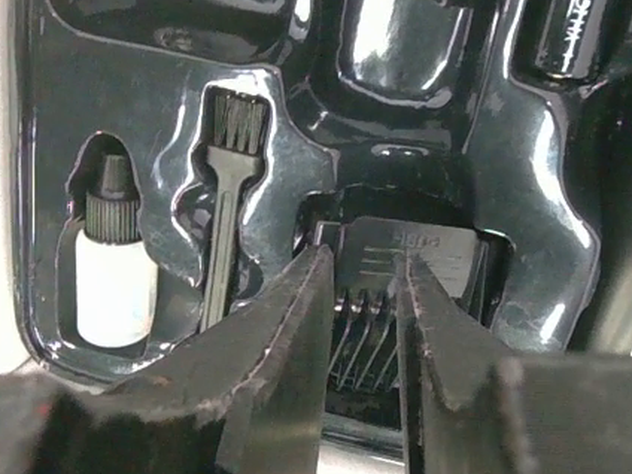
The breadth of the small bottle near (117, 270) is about 18 mm.
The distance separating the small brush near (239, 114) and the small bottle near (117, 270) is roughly 56 mm.
